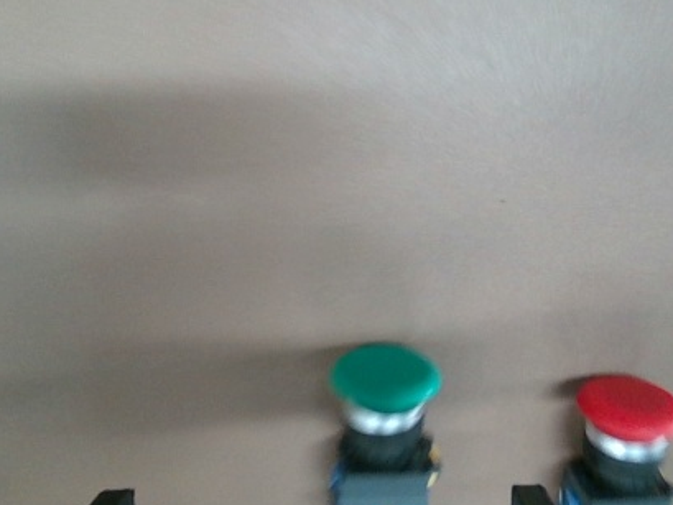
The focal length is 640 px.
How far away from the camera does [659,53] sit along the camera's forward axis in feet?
0.699

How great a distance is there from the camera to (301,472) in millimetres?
249

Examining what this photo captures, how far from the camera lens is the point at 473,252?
229 mm

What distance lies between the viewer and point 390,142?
217mm

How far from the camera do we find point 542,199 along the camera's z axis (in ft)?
0.737

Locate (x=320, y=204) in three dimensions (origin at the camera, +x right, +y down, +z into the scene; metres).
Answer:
(-0.005, -0.016, 0.222)

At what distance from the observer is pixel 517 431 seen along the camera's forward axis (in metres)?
0.249

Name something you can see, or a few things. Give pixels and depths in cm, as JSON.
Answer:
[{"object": "green-capped button", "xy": [384, 448], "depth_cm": 21.8}, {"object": "red-capped button", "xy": [629, 436], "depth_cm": 21.6}]

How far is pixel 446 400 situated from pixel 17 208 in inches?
6.62

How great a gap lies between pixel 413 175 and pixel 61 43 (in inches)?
4.76

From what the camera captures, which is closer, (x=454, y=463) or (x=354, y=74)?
(x=354, y=74)

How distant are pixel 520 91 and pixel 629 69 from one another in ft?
0.126

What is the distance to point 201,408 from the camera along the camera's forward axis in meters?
0.240

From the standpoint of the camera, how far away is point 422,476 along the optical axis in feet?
0.722

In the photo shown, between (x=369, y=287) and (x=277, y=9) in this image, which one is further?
(x=369, y=287)

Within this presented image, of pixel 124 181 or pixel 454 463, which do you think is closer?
pixel 124 181

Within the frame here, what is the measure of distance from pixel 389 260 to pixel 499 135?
5.8cm

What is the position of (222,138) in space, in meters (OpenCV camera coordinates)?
(-0.038, -0.038, 0.215)
